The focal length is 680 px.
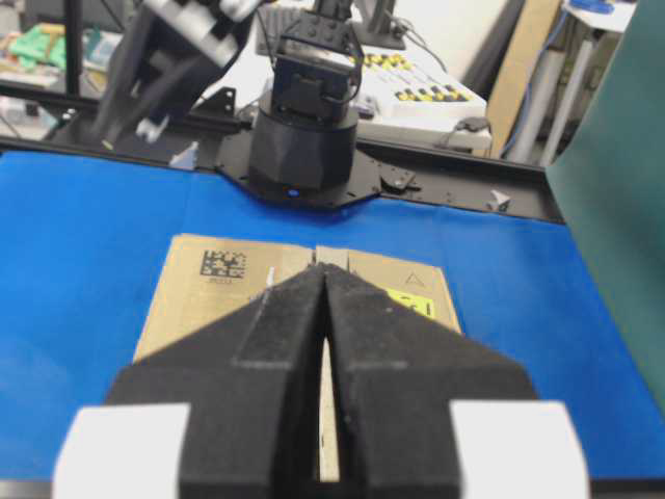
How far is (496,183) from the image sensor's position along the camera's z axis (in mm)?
991

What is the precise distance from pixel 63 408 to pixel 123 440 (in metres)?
0.464

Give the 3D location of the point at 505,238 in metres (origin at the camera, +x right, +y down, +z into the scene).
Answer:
(0.232, -0.003, 0.831)

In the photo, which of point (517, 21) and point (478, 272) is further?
point (517, 21)

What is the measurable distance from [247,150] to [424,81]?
718 mm

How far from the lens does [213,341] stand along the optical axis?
8.7cm

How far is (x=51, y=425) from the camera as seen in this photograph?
465mm

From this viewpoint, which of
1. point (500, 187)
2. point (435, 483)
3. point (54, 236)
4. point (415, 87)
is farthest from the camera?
point (415, 87)

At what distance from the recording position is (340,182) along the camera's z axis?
83.3cm

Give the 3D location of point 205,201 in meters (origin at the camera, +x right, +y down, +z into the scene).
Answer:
(-0.148, -0.049, 0.778)

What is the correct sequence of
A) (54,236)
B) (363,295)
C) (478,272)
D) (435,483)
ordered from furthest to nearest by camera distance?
1. (478,272)
2. (54,236)
3. (363,295)
4. (435,483)

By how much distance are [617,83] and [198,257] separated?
0.656 metres

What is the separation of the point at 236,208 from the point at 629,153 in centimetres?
49.1

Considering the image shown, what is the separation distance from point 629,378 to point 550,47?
2.957 meters

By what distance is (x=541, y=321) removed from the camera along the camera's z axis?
2.252 feet

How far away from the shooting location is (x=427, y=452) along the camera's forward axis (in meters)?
0.064

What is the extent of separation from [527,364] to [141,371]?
1.966ft

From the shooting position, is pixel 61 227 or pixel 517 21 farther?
pixel 517 21

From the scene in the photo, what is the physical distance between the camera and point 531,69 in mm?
3205

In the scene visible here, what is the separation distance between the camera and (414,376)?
0.240 feet

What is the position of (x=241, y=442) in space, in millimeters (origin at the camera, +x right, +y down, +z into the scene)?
(-9, 20, 65)

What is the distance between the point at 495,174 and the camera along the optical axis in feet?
3.326

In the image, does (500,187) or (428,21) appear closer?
(500,187)
